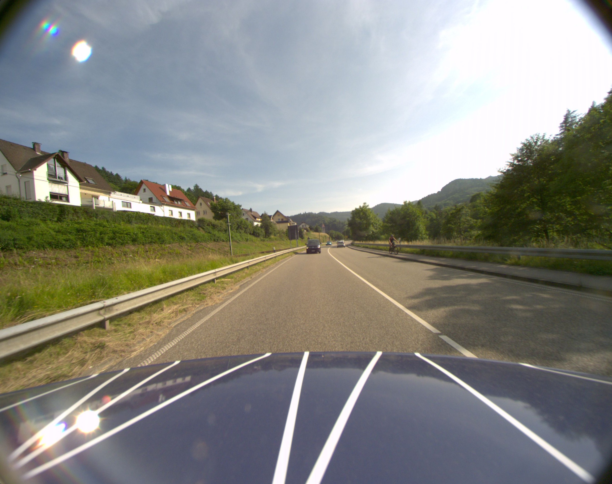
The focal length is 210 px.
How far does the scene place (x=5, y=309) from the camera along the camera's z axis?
12.6 feet

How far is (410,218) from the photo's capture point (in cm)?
5929

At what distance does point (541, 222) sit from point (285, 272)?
812 inches

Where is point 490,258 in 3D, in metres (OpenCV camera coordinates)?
(9.41, 0.72, 11.01)

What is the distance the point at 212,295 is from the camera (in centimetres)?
659

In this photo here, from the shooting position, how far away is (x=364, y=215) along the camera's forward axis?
5989 centimetres

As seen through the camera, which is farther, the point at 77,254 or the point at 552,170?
the point at 77,254

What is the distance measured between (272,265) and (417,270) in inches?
363

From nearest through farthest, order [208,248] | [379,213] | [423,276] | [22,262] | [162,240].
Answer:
1. [423,276]
2. [22,262]
3. [162,240]
4. [208,248]
5. [379,213]

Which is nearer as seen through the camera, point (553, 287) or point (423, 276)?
point (553, 287)

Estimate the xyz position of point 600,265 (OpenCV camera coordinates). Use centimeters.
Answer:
(887, 63, 650)

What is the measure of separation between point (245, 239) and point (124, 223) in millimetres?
25163

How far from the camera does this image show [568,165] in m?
13.4

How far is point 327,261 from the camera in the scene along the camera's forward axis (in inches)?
675

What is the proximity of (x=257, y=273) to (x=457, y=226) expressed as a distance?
4476 centimetres

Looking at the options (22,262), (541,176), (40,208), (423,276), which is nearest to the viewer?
(423,276)

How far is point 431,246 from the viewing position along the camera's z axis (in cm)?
1597

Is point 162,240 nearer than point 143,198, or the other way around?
point 162,240

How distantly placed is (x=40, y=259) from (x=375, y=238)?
2266 inches

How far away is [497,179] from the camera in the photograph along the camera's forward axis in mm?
20965

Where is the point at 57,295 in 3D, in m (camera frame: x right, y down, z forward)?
(-5.32, 1.08, 4.58)

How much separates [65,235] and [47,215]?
307 cm

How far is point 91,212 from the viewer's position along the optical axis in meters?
25.3
